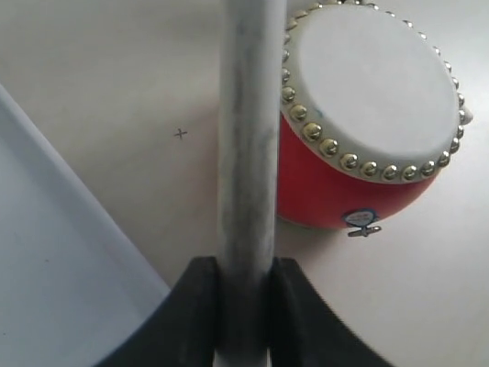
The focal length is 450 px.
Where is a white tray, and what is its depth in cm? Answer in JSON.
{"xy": [26, 274], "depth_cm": 25.6}
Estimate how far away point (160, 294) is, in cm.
26.9
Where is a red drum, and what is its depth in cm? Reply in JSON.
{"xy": [364, 91], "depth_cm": 24.8}
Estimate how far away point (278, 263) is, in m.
0.110
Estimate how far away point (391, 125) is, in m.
0.243
